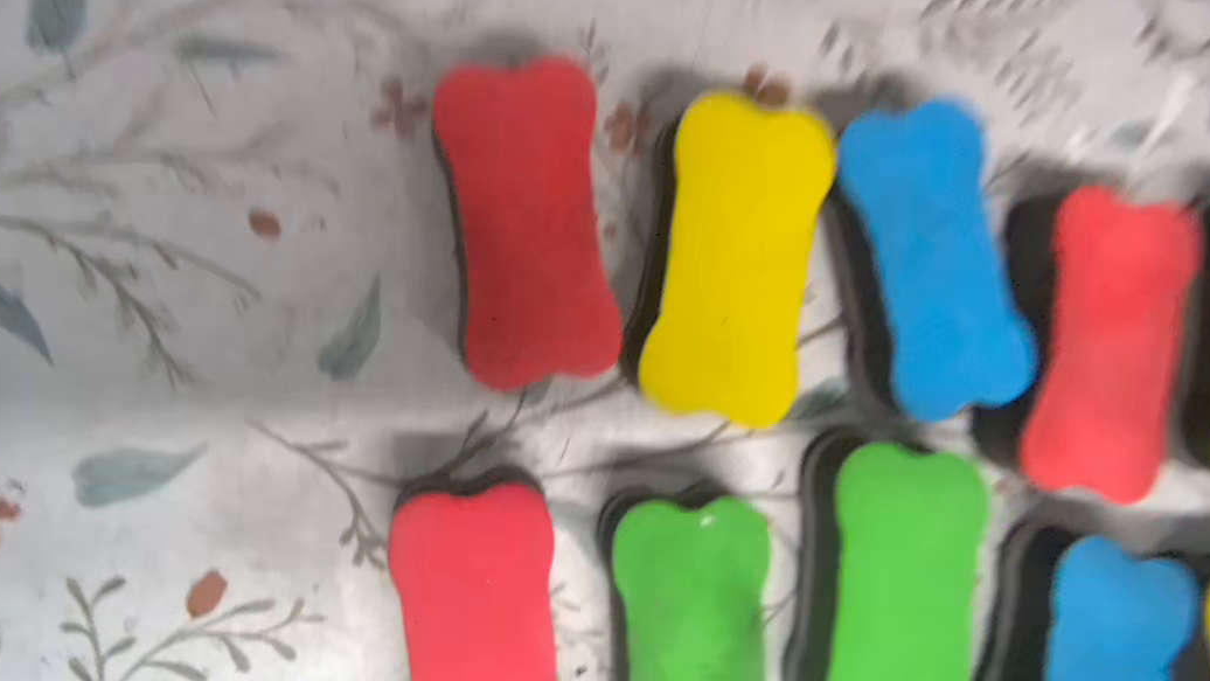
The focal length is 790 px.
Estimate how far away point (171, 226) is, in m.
0.189
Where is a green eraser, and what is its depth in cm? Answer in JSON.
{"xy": [687, 553], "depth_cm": 18.3}
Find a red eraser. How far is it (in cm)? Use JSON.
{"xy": [515, 119], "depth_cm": 17.6}
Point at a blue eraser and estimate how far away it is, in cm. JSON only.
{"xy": [912, 159], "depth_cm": 18.8}
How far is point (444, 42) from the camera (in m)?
0.195
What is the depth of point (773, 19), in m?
0.205
